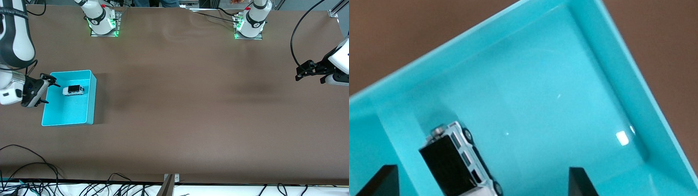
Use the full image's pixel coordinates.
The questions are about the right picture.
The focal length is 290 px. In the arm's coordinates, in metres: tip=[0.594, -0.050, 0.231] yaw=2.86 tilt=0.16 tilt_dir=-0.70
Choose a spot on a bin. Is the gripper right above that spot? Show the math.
Bin: pixel (563, 81)
Where the gripper would land: (517, 110)
Gap right in the picture ≈ 0.053 m
Gap up in the picture ≈ 0.035 m
Picture right, in the arm's axes = (cos(yaw), sin(yaw)) = (cos(2.86), sin(2.86)) = (-0.961, 0.278)
Picture up, in the arm's axes = (-sin(yaw), cos(yaw)) = (-0.278, -0.961)
Move = gap right · picture right + gap up · picture up = 0.053 · (-0.961, 0.278) + 0.035 · (-0.278, -0.961) = (-0.061, -0.019) m
Target = tip + move = (0.594, -0.050) + (-0.061, -0.019) = (0.533, -0.069) m
Distance to move = √((-0.061)² + (-0.019)²) = 0.064 m
Lined up (within 0.02 m)? 0.064 ≥ 0.02, so no
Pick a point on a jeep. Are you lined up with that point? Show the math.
Jeep: pixel (459, 170)
Where the gripper would land: (517, 110)
Gap right in the picture ≈ -0.058 m
Gap up in the picture ≈ -0.056 m
Picture right, in the arm's axes = (cos(yaw), sin(yaw)) = (cos(2.86), sin(2.86)) = (-0.961, 0.278)
Picture up, in the arm's axes = (-sin(yaw), cos(yaw)) = (-0.278, -0.961)
Move = gap right · picture right + gap up · picture up = -0.058 · (-0.961, 0.278) + (-0.056) · (-0.278, -0.961) = (0.071, 0.038) m
Target = tip + move = (0.594, -0.050) + (0.071, 0.038) = (0.665, -0.012) m
Distance to move = √(0.071² + 0.038²) = 0.081 m
Lined up (within 0.02 m)? 0.081 ≥ 0.02, so no
